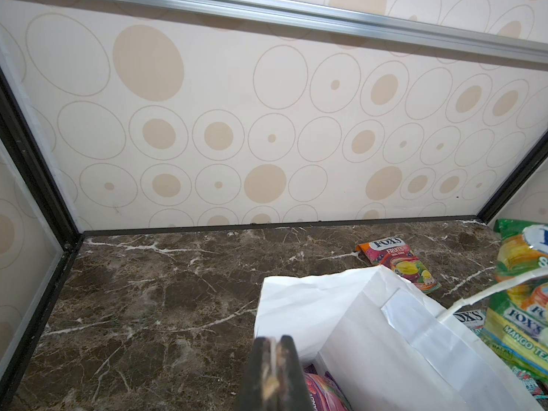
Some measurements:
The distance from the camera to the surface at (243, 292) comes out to 49.0 centimeters.
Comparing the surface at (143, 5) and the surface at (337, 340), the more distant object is the surface at (143, 5).
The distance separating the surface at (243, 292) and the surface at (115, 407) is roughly 24.1 centimeters.
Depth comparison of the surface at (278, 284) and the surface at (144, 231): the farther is the surface at (144, 231).
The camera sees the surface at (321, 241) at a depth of 62.4 centimeters.
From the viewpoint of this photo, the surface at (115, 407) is 33.4 centimeters away.
